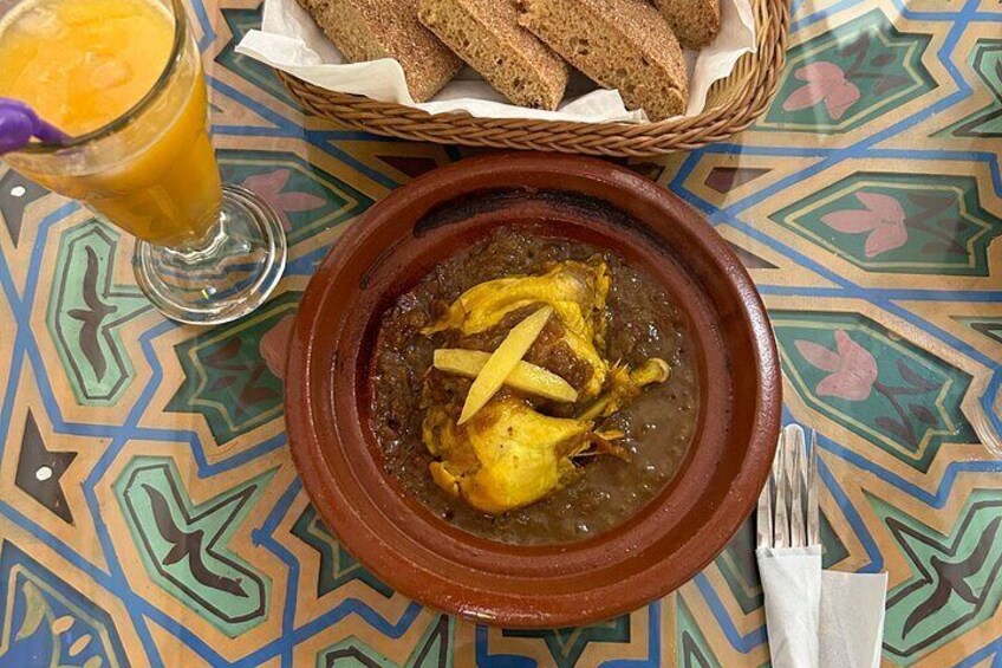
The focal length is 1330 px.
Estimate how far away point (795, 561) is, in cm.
61.9
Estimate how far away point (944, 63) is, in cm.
74.8
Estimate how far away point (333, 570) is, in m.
0.632
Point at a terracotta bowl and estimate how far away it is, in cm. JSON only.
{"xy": [476, 558], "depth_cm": 58.4}
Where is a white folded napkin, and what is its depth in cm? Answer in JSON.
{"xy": [792, 603], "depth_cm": 61.2}
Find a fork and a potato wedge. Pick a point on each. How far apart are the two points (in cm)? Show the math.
Fork: at (792, 552), depth ≈ 62.2 cm
Potato wedge: at (514, 378), depth ≈ 59.4 cm
Offset in the image plane ≈ 15.4 cm
Depth offset = 62.2 − 59.4 = 2.8 cm
Distance = √(offset in the image plane² + depth offset²) = √(15.4² + 2.8²) = 15.7 cm
